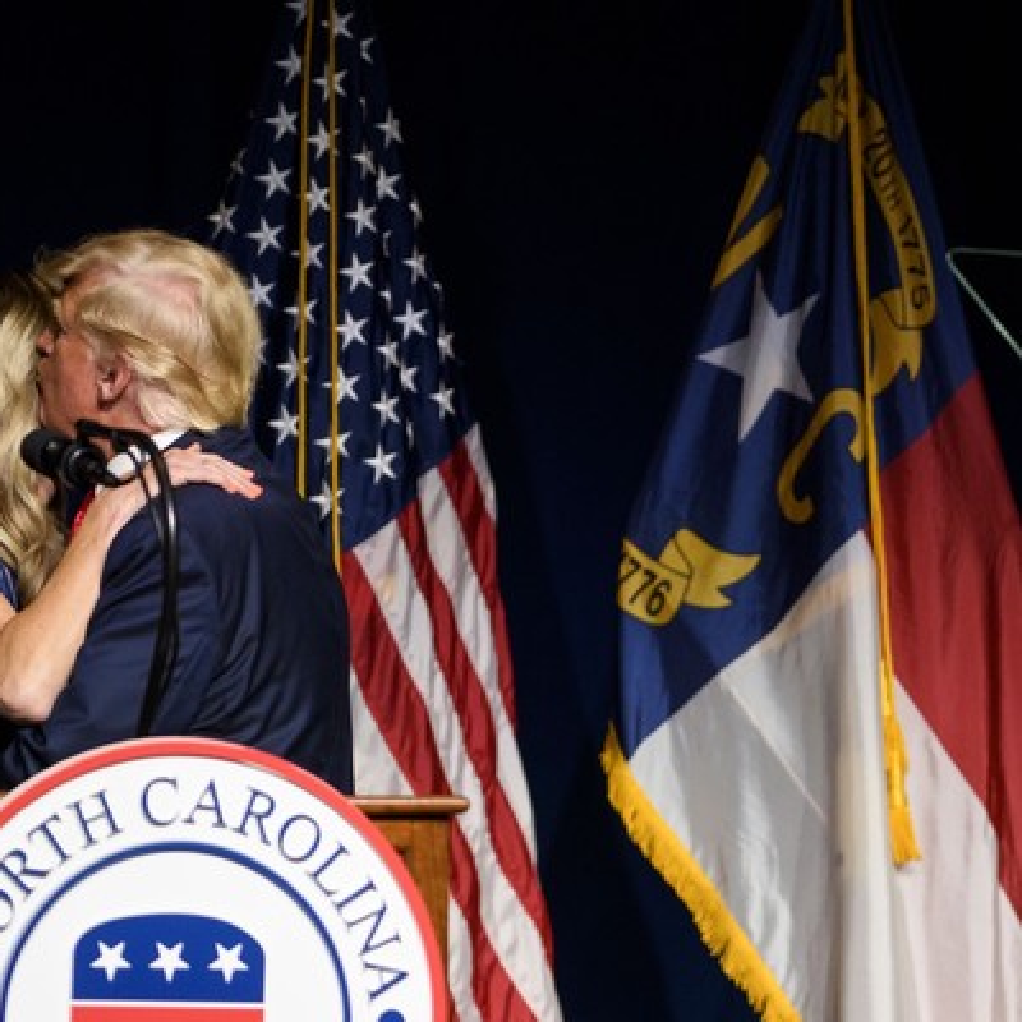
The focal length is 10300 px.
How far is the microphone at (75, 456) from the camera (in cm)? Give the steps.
Opposite edges: (20, 457), (116, 479)
Actual size across the line of sight: about 11.2 cm
Size in pixels = sqrt((116 - 20)^2 + (479 - 457)^2) = 98 px
Distance from the camera = focal length * actual size / size in pixels = 10300 * 11.2 / 98 = 1177.1 cm
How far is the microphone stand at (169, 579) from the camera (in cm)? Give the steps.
Opposite edges: (87, 422), (149, 736)
Actual size across the line of sight: about 36.2 cm
Size in pixels = sqrt((149 - 87)^2 + (736 - 422)^2) = 320 px
Distance from the camera = focal length * actual size / size in pixels = 10300 * 36.2 / 320 = 1165.2 cm
